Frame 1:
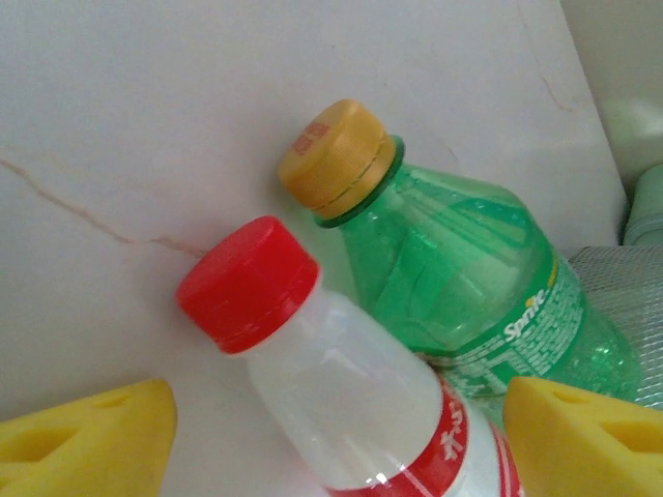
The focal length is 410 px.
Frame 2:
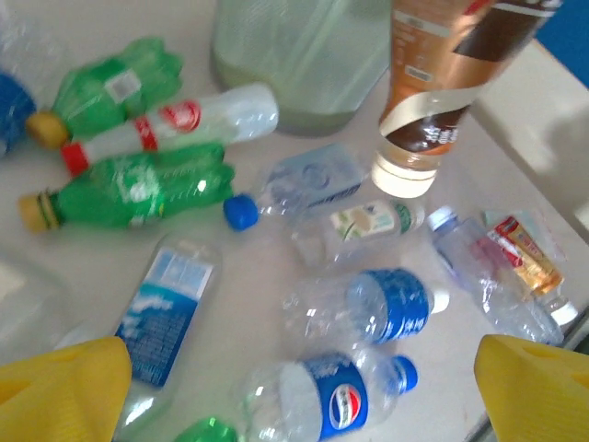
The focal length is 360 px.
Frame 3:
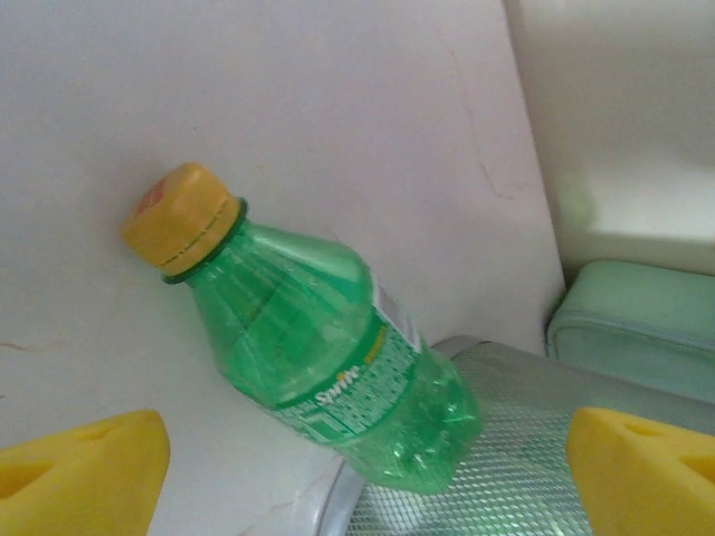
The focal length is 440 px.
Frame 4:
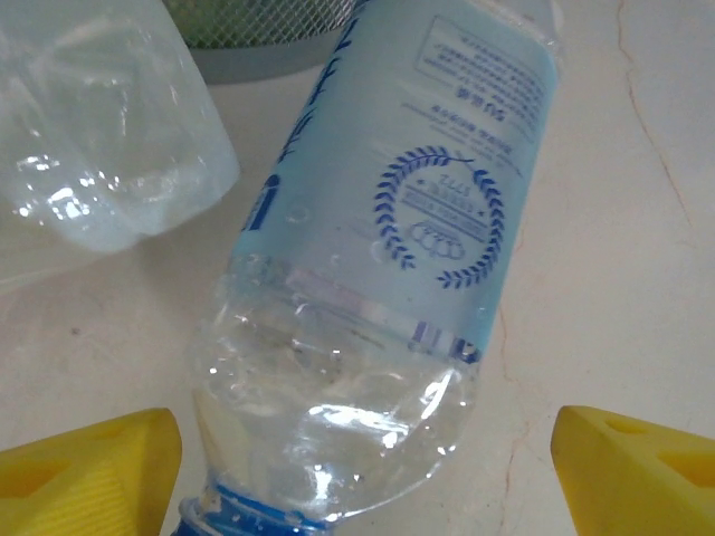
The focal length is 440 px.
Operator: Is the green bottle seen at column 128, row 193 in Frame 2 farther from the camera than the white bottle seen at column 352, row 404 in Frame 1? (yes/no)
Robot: Yes
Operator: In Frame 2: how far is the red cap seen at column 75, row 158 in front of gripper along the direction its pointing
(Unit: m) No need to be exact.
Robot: 0.22 m
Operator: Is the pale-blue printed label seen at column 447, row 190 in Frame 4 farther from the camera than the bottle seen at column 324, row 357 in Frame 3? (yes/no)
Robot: No
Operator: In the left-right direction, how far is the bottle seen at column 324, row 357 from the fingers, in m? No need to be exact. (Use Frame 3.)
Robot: Left 0.01 m
